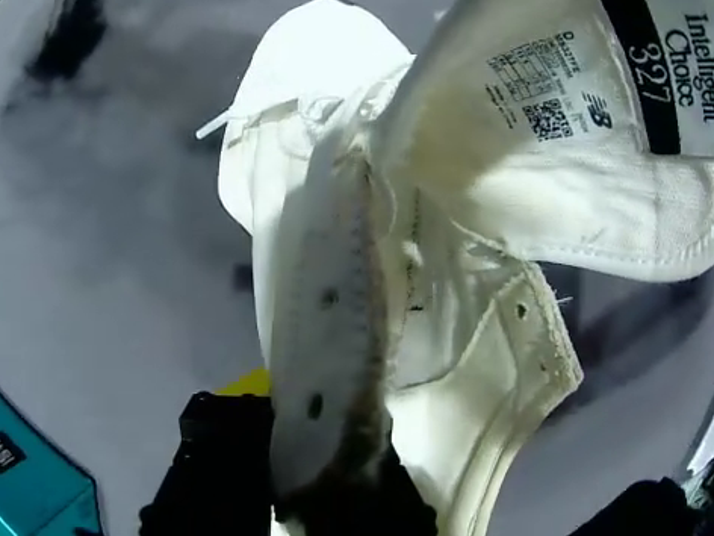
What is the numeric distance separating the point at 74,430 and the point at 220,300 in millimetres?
253

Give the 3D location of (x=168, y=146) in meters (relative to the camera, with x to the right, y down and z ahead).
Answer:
(-0.135, -0.089, 0.192)

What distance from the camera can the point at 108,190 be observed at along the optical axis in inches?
7.54

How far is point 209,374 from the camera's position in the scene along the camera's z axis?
20.8 centimetres

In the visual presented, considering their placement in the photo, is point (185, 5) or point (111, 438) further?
point (111, 438)

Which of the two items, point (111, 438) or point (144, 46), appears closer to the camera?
point (144, 46)

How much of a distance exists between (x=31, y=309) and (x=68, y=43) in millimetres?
298

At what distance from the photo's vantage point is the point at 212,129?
189 mm

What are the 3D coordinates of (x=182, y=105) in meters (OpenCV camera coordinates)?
(-0.126, -0.122, 0.190)

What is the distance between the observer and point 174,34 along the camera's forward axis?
0.183 m

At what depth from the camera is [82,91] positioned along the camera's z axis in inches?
7.07

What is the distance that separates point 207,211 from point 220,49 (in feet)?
0.430

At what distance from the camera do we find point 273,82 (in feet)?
0.578

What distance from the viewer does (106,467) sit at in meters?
0.212

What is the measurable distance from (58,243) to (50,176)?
67mm

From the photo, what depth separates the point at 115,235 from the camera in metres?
0.195

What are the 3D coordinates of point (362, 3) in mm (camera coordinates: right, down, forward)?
(15, -206, 191)

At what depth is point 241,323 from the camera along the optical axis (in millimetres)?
206

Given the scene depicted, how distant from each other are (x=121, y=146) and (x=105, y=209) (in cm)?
5.4

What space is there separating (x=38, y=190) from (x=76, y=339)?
6.05 inches
